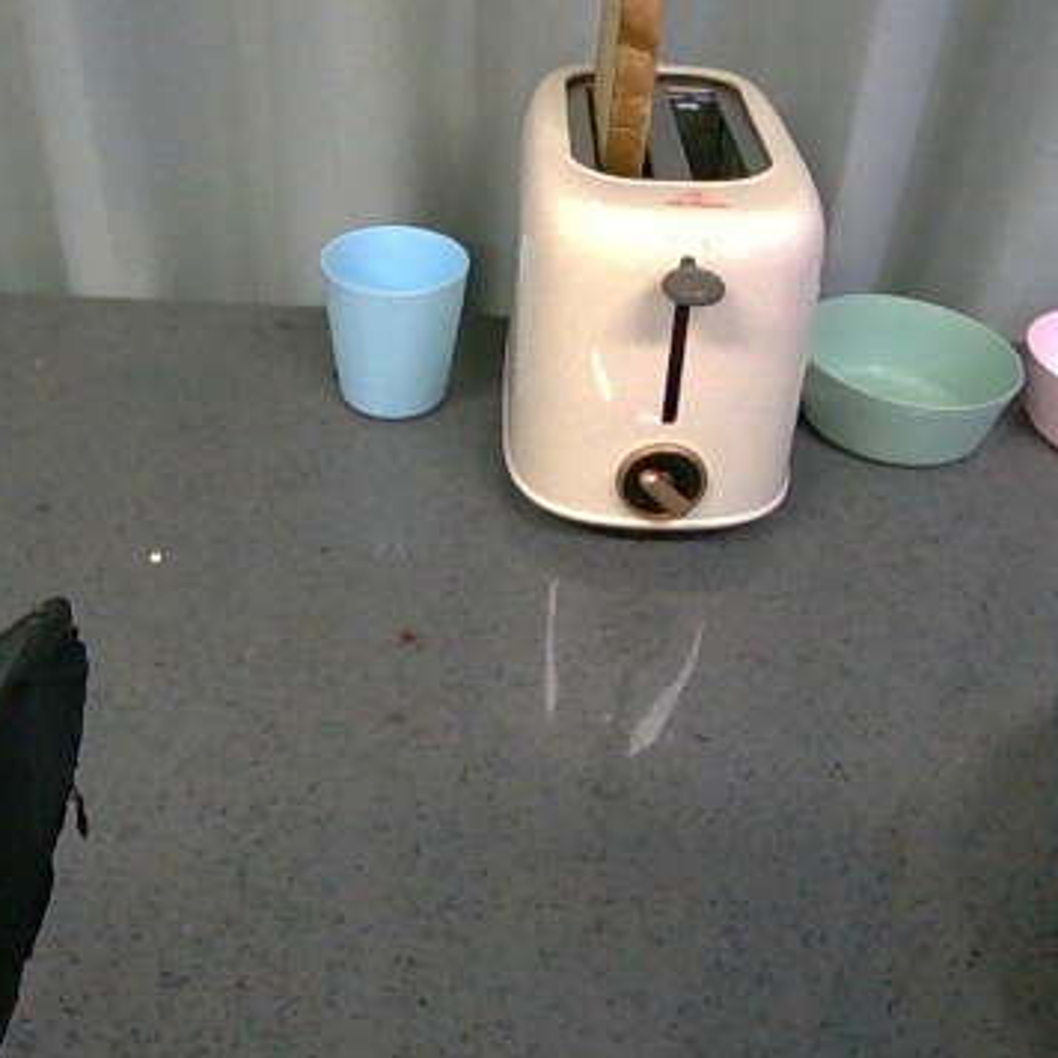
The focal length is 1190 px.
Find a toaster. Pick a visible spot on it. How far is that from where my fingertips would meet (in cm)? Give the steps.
Where the fingertips would meet: pixel (566, 645), depth ≈ 10.2 cm
Toaster: pixel (673, 280), depth ≈ 46.5 cm
Forward = object depth - fingertip depth = 46.5 - 10.2 = 36.3 cm
Right of the fingertips ≈ 7.4 cm
Down from the fingertips ≈ -6.6 cm
Straight-line distance = √(forward² + right² + down²) = √(36.3² + 7.4² + (-6.6)²) = 37.6 cm
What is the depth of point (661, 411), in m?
0.514
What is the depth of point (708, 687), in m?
0.484
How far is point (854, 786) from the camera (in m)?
0.443
